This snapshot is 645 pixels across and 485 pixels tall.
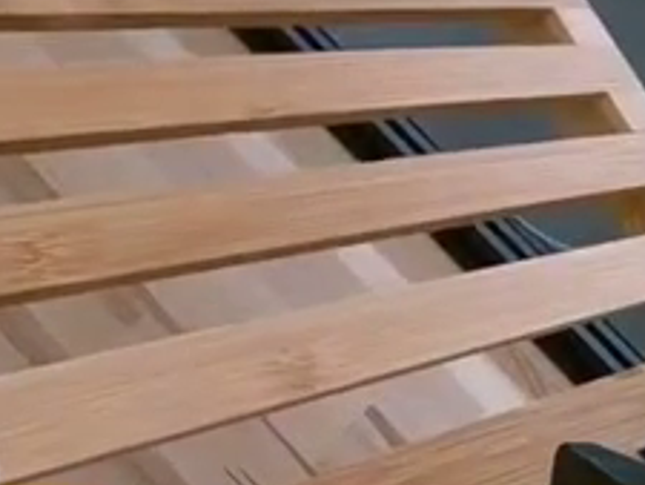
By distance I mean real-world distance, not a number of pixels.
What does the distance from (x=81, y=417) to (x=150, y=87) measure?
6.7 cm

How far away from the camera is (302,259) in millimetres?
399

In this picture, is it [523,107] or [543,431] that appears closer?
[543,431]

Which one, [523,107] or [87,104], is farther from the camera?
[523,107]

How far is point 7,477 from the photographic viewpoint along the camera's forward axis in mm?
118

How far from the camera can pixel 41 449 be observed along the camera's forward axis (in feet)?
0.403

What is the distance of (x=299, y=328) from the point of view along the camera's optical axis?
0.516 ft

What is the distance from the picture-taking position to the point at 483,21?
9.82 inches

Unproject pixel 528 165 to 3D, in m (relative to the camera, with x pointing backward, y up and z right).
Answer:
(-0.215, 0.016, 0.044)

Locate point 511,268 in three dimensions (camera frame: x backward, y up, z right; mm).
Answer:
(-194, -6, 37)

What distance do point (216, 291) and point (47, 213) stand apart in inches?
8.91

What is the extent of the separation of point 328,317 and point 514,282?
4.7 cm

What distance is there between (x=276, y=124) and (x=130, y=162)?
211 millimetres

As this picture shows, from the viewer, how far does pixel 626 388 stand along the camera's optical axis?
0.633ft

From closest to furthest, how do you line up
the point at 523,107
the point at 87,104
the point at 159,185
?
the point at 87,104 → the point at 523,107 → the point at 159,185

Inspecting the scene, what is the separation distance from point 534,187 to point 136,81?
9.1 centimetres

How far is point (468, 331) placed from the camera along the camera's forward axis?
17.8cm

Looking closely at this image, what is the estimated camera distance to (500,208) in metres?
0.202

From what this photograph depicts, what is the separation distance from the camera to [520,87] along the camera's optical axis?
22.9 centimetres

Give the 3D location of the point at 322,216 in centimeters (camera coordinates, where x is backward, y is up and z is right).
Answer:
(-17.4, 0.4, -0.1)

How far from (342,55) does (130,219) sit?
0.071 meters

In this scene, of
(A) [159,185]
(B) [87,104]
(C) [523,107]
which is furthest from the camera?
(A) [159,185]
